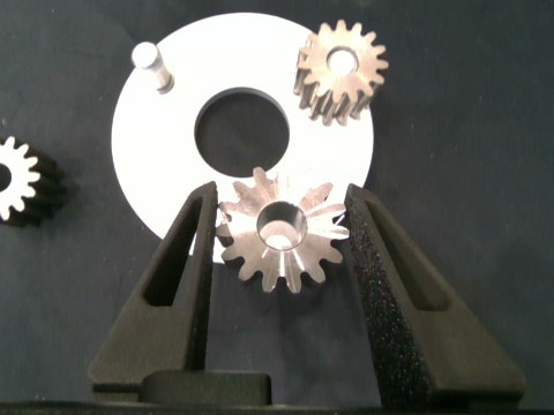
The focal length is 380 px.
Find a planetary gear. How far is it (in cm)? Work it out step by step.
Position in the image: (9, 186)
Edges: (4, 222), (13, 137)
Span in pixels = √((13 - 4)² + (222 - 137)²) = 85 px
Actual span ≈ 4.2 cm
Distance from the camera = focal length · actual span / span in pixels = 380 · 4.2 / 85 = 18.8 cm
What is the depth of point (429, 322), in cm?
7.4
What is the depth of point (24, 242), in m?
0.195
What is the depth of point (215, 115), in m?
0.206
